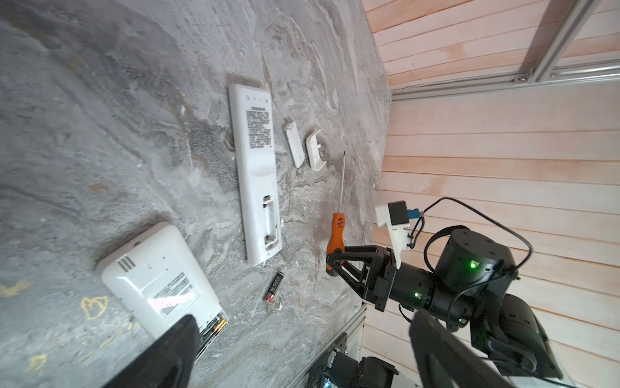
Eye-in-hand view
jaw tip to the flat cover at x=294, y=144 distance (mm) = 241
gripper tip distance to the long remote (mm) = 166
camera range to the curved cover at x=315, y=151 (mm) = 352
the curved cover at x=315, y=151 side-to-side offset (mm; positive means right) = 24
